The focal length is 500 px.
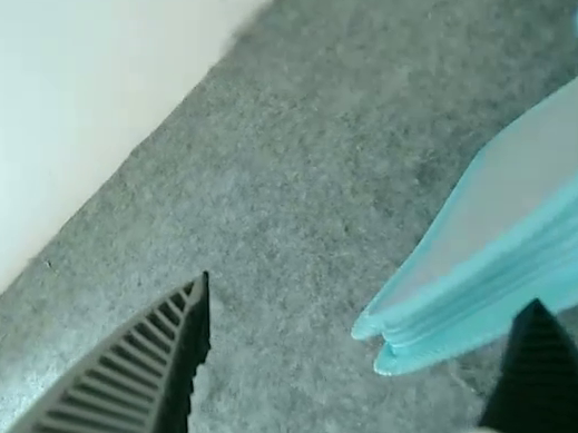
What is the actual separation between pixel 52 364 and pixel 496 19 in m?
0.472

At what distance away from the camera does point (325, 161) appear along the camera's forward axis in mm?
382

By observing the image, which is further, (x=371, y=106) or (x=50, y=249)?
(x=50, y=249)

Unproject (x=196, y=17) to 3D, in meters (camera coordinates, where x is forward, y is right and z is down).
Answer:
(0.434, -0.080, -0.173)

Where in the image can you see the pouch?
(506, 259)

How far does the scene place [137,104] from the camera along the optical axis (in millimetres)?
464

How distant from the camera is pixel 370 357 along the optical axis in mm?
320

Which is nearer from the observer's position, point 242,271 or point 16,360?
point 242,271

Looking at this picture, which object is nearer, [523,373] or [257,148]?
[523,373]

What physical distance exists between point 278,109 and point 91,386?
0.358m

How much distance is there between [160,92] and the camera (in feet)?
1.535

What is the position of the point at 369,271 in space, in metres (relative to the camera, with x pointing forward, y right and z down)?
(0.337, 0.053, 0.036)

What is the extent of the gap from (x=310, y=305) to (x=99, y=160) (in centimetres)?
27.0

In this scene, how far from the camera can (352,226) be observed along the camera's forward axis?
0.354 m

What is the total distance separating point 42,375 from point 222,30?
1.201 ft

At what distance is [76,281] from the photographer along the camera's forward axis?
0.491 metres

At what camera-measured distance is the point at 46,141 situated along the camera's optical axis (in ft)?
1.487

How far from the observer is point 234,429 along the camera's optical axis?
0.354m
